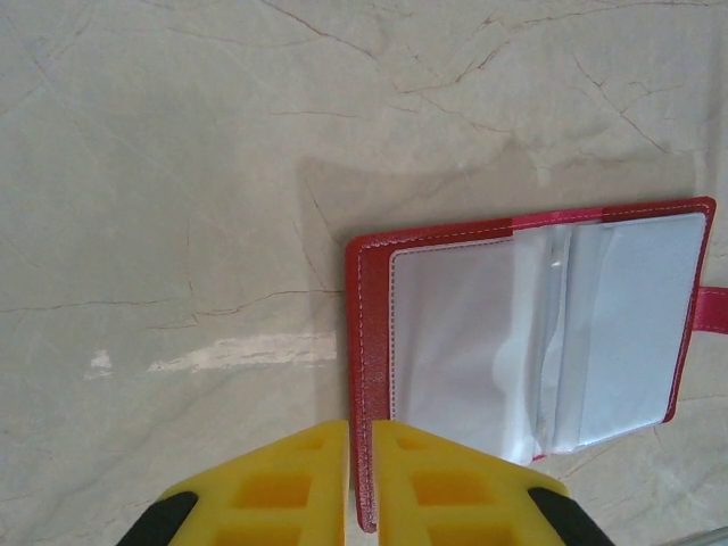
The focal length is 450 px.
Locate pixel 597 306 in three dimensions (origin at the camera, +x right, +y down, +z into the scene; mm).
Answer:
(91, 12, 168)

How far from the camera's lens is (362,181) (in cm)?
12.8

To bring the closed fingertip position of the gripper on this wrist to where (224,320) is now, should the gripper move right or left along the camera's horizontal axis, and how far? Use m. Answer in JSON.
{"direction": "left", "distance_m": 0.038}

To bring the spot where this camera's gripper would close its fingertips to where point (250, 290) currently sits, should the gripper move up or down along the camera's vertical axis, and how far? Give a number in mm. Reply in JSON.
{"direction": "up", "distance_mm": 31}

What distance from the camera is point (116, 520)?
127 millimetres

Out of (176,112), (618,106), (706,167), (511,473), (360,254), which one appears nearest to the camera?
(511,473)

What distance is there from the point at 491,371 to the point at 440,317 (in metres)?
0.031

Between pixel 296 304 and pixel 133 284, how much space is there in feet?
0.142

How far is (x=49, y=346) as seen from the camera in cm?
11.0

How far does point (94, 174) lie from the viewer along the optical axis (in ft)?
0.341

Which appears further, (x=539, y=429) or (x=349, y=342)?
(x=539, y=429)

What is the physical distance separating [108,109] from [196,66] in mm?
22

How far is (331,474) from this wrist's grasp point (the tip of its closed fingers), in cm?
2.6

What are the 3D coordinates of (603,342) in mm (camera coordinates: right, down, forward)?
(97, 27, 175)

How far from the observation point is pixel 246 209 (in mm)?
119

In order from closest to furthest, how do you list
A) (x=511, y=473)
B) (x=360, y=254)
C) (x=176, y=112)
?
1. (x=511, y=473)
2. (x=176, y=112)
3. (x=360, y=254)

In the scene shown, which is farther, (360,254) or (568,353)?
(568,353)

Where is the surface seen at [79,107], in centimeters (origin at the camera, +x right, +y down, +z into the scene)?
(-6.3, -3.8, 9.9)

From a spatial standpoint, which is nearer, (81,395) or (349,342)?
(81,395)

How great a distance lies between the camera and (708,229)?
0.605 ft

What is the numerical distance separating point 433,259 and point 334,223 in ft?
0.111

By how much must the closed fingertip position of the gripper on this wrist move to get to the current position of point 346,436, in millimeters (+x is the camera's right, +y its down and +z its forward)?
(-3, -6, -12)

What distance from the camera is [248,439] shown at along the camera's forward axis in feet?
0.447

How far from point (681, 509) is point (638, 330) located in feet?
0.458

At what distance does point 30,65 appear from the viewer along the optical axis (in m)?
0.095

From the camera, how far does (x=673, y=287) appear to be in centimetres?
18.4

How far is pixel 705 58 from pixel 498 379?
0.141m
